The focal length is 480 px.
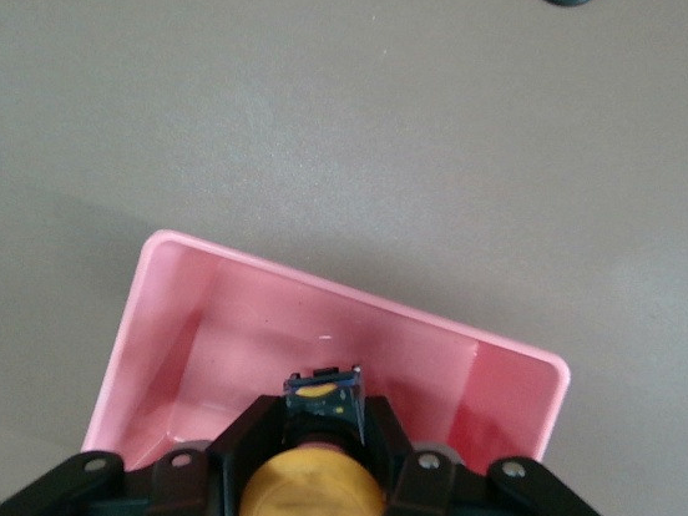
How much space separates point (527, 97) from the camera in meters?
0.219

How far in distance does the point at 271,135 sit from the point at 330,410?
12.5 centimetres

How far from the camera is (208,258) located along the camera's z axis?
206 millimetres

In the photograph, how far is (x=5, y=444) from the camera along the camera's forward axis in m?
0.225

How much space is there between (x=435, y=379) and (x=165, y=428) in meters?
0.126

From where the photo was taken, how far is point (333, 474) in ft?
0.402

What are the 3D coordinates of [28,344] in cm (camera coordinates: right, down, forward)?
(-14.4, 3.9, 22.3)

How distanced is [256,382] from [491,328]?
0.368ft

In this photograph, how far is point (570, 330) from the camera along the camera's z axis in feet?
0.740

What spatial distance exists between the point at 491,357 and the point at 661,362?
0.091m

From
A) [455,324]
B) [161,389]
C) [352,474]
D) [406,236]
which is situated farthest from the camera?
[406,236]

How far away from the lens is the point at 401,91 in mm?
218

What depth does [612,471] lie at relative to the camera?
23.0cm

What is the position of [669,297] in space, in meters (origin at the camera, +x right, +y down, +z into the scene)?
(0.156, 0.019, 0.225)

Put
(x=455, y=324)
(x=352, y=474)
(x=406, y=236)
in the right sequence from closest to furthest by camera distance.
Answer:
(x=352, y=474) < (x=455, y=324) < (x=406, y=236)

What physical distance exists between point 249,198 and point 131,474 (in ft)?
0.433

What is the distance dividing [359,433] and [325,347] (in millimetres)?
73

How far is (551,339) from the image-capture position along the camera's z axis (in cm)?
22.6

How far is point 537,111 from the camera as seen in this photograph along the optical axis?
0.219 meters

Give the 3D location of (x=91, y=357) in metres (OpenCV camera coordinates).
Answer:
(-0.115, 0.045, 0.223)

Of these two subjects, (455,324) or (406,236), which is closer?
(455,324)

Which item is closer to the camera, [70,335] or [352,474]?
[352,474]

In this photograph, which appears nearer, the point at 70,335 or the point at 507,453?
the point at 507,453
